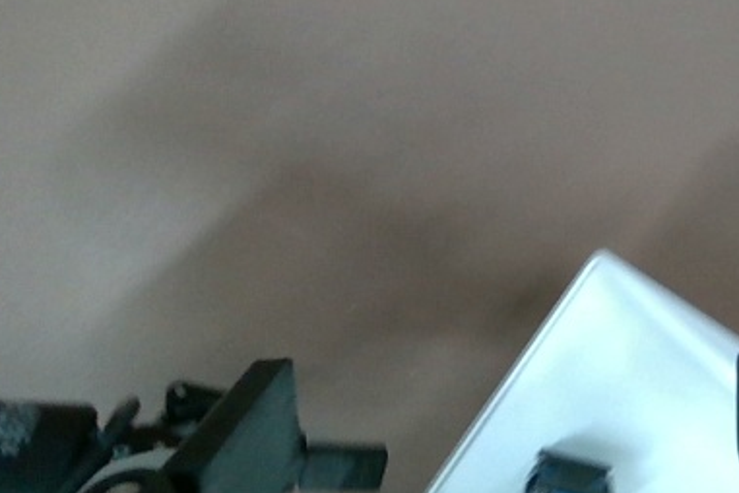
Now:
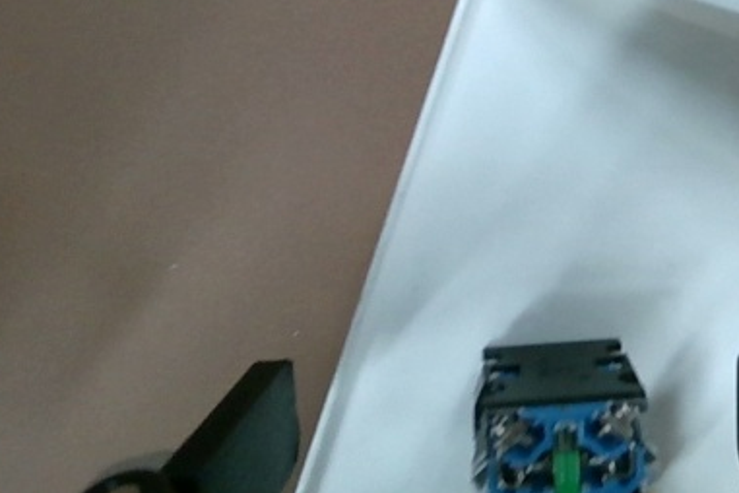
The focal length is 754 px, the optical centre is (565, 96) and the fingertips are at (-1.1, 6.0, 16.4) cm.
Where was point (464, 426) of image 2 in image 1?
[517, 488]
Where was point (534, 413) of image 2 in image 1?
out of view
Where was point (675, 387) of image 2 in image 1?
out of view
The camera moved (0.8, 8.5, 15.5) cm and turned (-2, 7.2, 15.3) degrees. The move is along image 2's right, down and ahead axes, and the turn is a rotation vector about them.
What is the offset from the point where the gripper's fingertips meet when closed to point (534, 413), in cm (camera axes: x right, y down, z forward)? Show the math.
Same point in image 1: out of view, so can't triangulate
Estimated depth ≈ 13.6 cm
Right of the camera = (x - centre x) * depth / focal length = (534 - 565) * 13.6 / 754 = -0.6 cm
Down from the camera = (y - centre y) * depth / focal length = (413 - 96) * 13.6 / 754 = 5.7 cm
Offset = (right, down, depth) - fingertips = (-0.6, 5.7, 13.6) - (-1.1, 6.0, 16.4) = (0.5, -0.3, -2.8) cm
Would the fingertips close on that exact spot? maybe
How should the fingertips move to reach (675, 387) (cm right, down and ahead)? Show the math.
Same point in image 1: out of view, so can't triangulate
Estimated depth ≈ 18.2 cm
Right of the camera = (x - centre x) * depth / focal length = (675 - 565) * 18.2 / 754 = 2.7 cm
Down from the camera = (y - centre y) * depth / focal length = (387 - 96) * 18.2 / 754 = 7.0 cm
Offset = (right, down, depth) - fingertips = (2.7, 7.0, 18.2) - (-1.1, 6.0, 16.4) = (3.8, 1.0, 1.8) cm
Would the fingertips close on that exact spot? no
